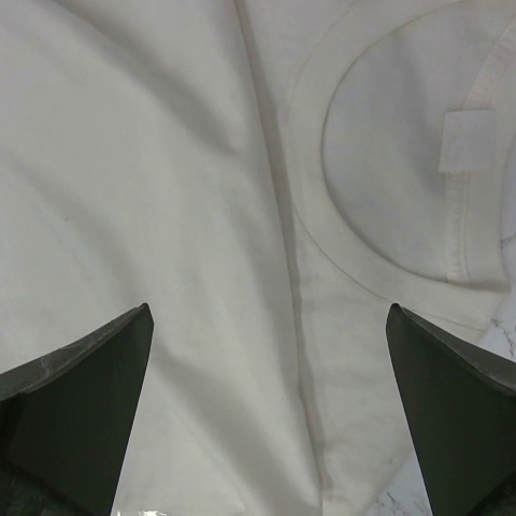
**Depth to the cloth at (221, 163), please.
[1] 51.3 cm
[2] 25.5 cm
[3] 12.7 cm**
2

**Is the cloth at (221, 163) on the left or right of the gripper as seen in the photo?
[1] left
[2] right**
1

